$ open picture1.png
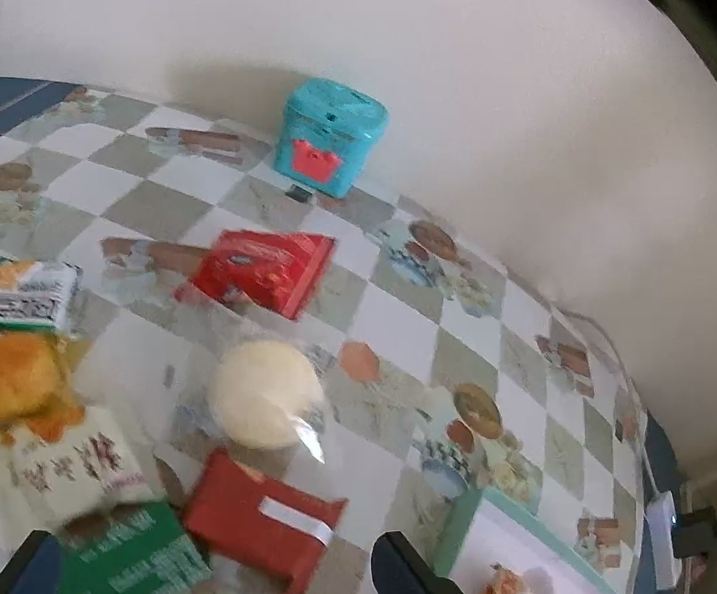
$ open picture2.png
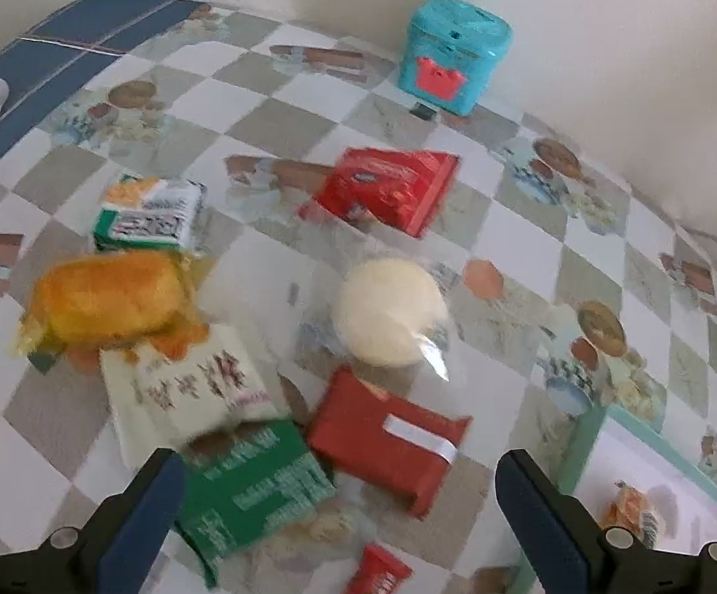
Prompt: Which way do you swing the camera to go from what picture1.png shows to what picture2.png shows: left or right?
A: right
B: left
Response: B

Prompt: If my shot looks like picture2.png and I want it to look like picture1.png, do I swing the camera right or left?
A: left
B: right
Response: B

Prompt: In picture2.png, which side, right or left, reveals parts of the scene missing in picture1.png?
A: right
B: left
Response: B

